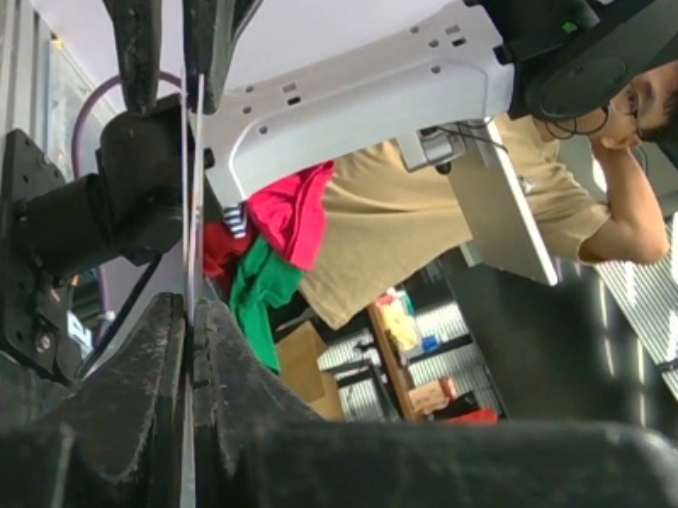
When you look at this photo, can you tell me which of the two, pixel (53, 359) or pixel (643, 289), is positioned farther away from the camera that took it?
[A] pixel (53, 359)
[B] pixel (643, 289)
B
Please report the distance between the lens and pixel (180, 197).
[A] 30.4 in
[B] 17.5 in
B
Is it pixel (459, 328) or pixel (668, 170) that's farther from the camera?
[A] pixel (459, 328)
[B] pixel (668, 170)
B
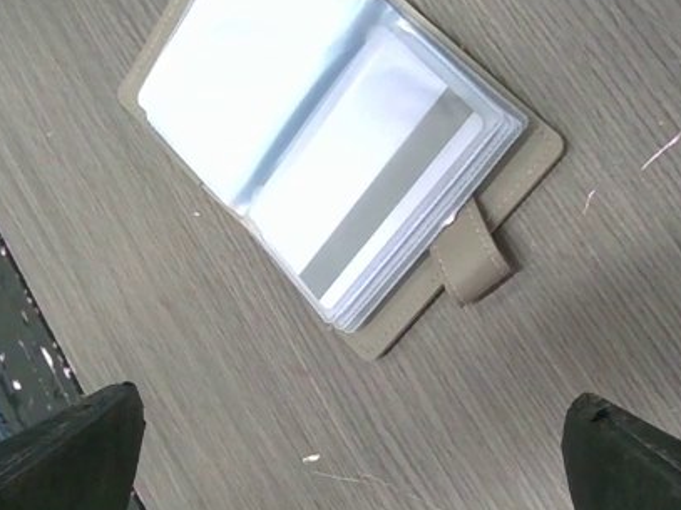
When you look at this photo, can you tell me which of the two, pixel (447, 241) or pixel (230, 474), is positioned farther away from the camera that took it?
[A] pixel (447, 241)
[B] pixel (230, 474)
B
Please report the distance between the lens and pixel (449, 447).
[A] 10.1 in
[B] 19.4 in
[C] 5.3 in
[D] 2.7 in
A
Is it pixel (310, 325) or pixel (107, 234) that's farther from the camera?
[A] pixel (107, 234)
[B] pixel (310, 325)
A
